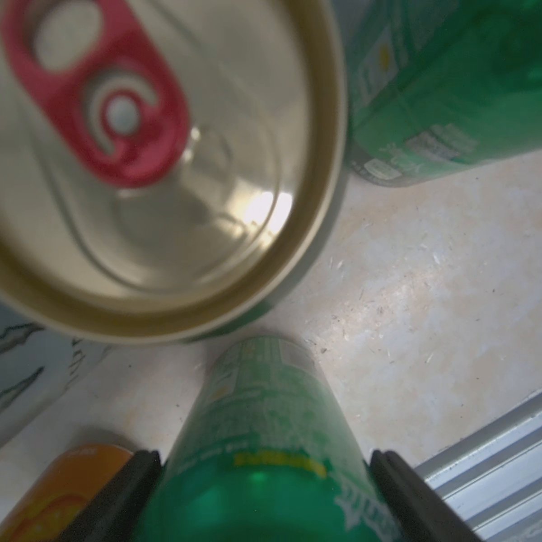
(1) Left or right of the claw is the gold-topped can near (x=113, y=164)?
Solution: left
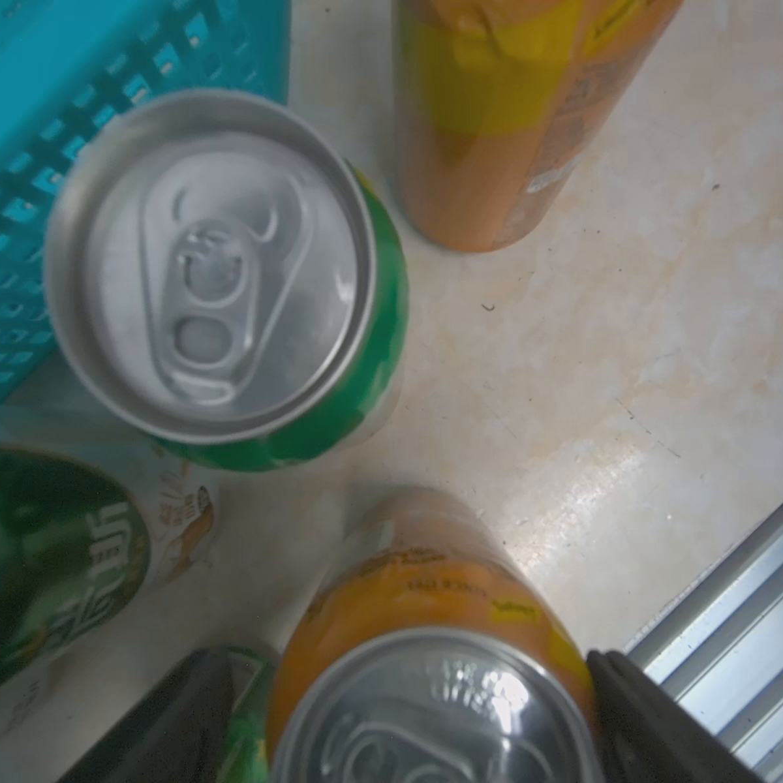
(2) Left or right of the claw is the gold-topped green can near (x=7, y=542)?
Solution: left
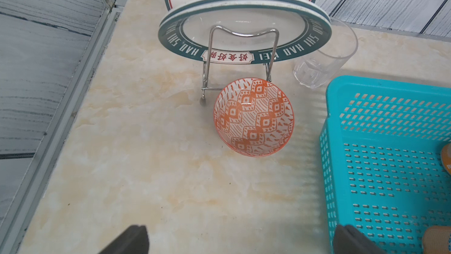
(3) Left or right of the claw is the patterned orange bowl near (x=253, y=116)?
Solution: right
